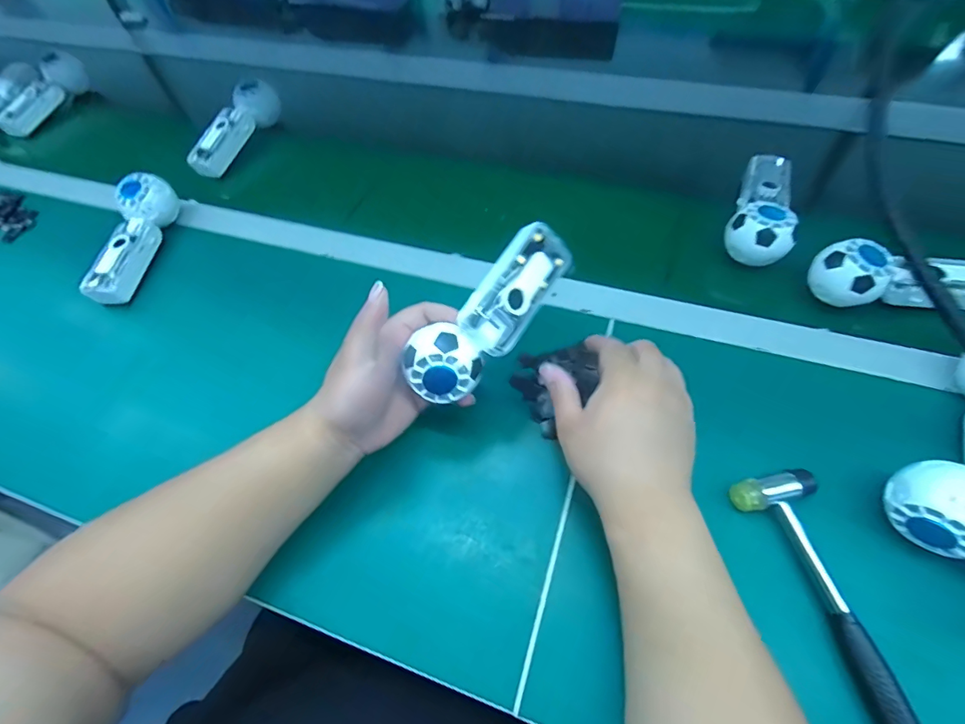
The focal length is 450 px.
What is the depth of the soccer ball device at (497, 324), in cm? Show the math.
Opposite edges: (563, 241), (413, 391)
Real span across the line of sight ≈ 17.4 cm
Apparent span = √((563 - 413)² + (391 - 241)²) = 212 px
Distance from the camera = focal length · real span / apparent span = 450 · 17.4 / 212 = 36.9 cm
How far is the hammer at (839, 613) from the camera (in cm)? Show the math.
Opposite edges: (758, 477), (918, 722)
Real span across the line of sight ≈ 19.9 cm
Apparent span = √((918 - 758)² + (722 - 477)²) = 293 px
Distance from the camera = focal length · real span / apparent span = 450 · 19.9 / 293 = 30.6 cm
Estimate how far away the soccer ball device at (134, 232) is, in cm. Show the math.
Opposite edges: (156, 175), (107, 305)
Real span across the line of sight ≈ 17.2 cm
Apparent span = √((156 - 107)² + (305 - 175)²) = 139 px
Distance from the camera = focal length · real span / apparent span = 450 · 17.2 / 139 = 55.7 cm
